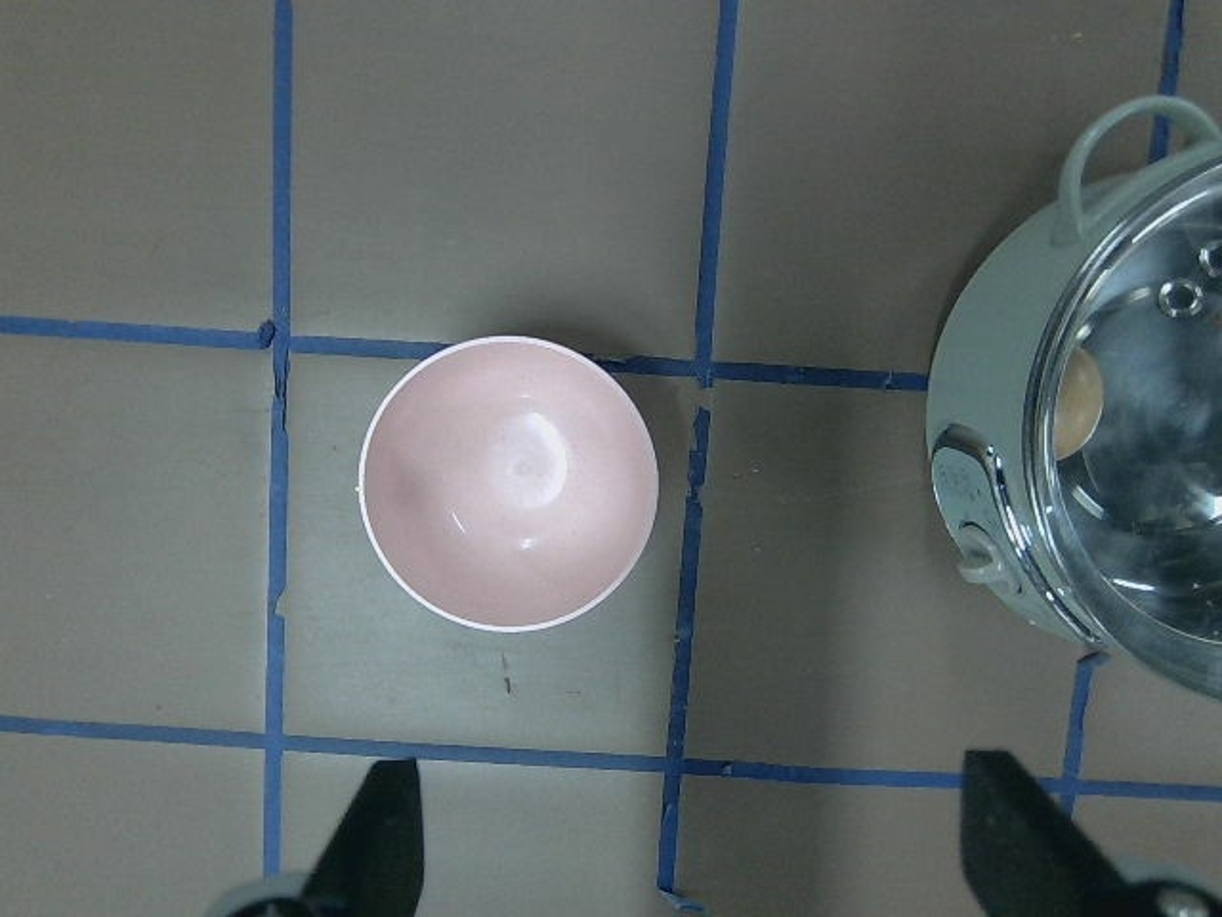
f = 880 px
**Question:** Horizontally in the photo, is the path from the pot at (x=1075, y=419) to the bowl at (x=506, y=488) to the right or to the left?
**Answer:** left

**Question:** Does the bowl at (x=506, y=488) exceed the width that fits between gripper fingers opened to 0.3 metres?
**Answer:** no

